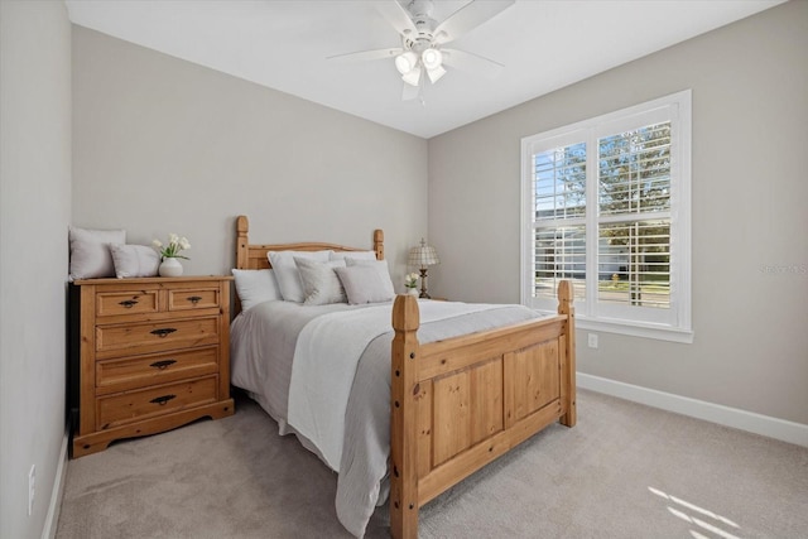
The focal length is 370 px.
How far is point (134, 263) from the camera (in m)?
2.42
